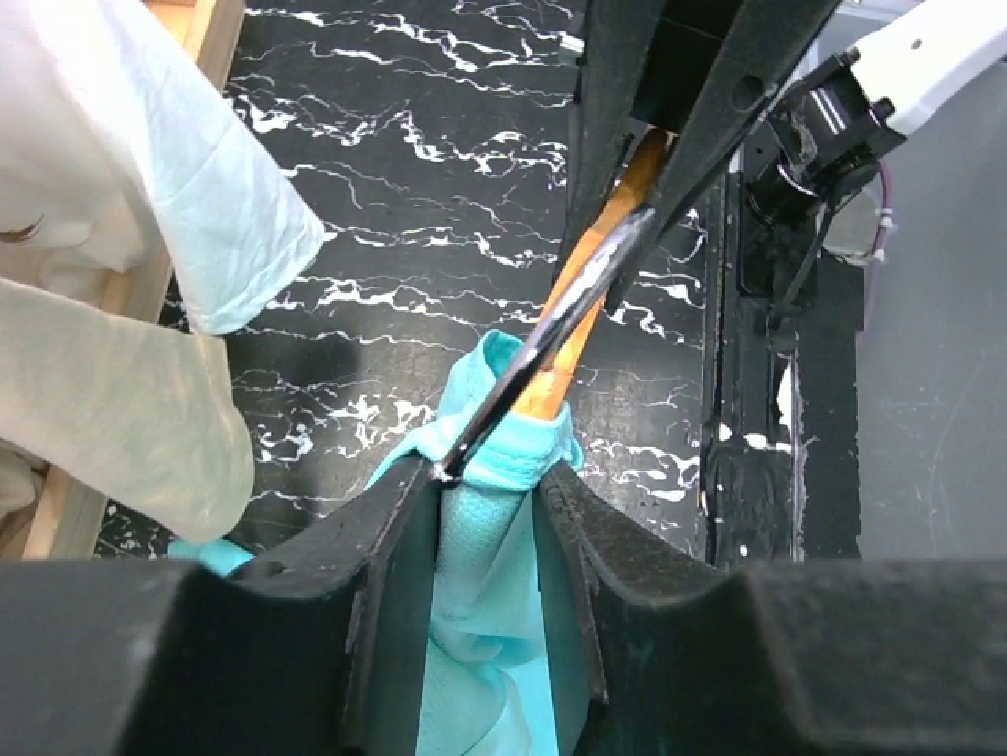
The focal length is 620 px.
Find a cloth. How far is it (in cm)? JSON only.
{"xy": [120, 400], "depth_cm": 24.0}
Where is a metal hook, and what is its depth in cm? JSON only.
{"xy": [603, 268], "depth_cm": 13.4}
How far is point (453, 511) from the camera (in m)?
0.132
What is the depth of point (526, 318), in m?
0.524
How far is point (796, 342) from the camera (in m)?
0.533
